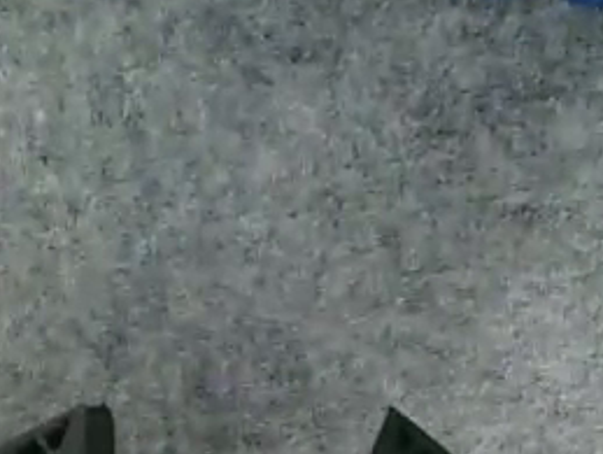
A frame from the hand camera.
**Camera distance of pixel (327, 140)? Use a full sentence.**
The range from the camera to pixel (327, 140) is 22.4 cm.

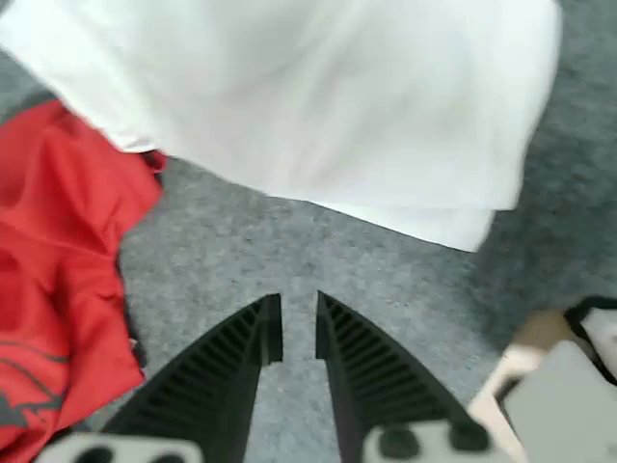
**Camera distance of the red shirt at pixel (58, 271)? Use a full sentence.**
The range from the camera to the red shirt at pixel (58, 271) is 19.5 cm.

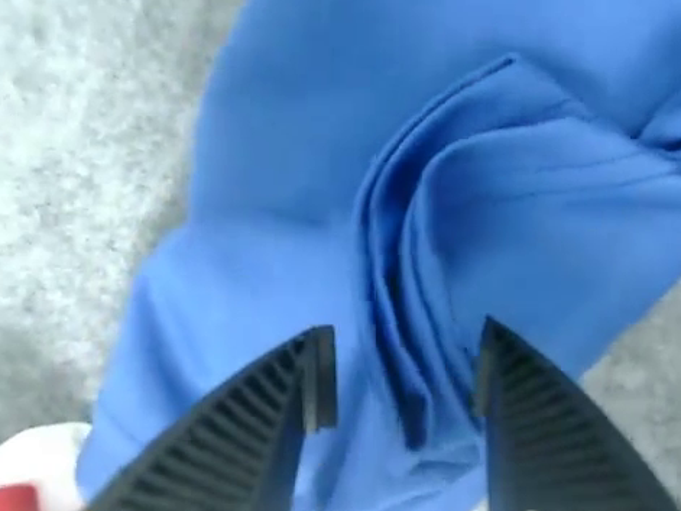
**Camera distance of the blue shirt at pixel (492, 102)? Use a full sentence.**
The range from the camera to the blue shirt at pixel (492, 102) is 14.7 cm.

